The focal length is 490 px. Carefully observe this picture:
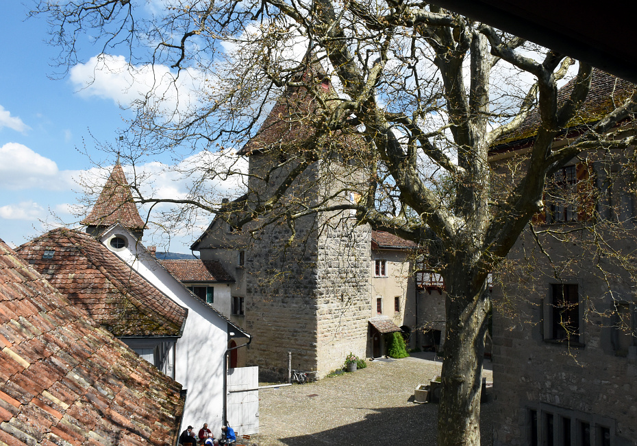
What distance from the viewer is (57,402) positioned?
10.6 ft

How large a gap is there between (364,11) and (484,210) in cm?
355

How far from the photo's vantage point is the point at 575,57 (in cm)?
111

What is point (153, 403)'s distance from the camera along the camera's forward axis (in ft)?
15.5

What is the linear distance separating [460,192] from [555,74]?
8.92ft

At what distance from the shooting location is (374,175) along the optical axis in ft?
22.5

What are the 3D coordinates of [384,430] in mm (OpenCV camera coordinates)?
(1941, 6083, 14305)

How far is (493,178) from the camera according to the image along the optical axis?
8406 mm

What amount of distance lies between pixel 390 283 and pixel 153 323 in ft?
73.7

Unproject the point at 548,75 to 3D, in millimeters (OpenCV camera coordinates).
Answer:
(2805, -1796, 5930)

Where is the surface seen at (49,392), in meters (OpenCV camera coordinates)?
(-1.80, 1.13, 3.26)

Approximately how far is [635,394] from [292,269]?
593 inches

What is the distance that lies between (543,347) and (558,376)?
0.63 meters

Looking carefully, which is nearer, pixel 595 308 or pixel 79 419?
pixel 79 419

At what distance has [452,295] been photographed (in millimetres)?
7340

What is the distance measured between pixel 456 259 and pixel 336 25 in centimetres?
386

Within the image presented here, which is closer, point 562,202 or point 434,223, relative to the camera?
point 434,223

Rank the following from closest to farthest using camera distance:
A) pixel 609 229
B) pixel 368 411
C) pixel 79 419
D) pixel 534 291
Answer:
pixel 79 419
pixel 609 229
pixel 534 291
pixel 368 411

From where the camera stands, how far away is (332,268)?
21.9 m

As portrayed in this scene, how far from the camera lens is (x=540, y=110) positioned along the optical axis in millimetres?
6324

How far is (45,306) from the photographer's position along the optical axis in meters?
4.64

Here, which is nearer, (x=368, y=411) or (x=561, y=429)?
(x=561, y=429)

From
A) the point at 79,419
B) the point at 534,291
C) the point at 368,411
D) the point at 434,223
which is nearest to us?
the point at 79,419
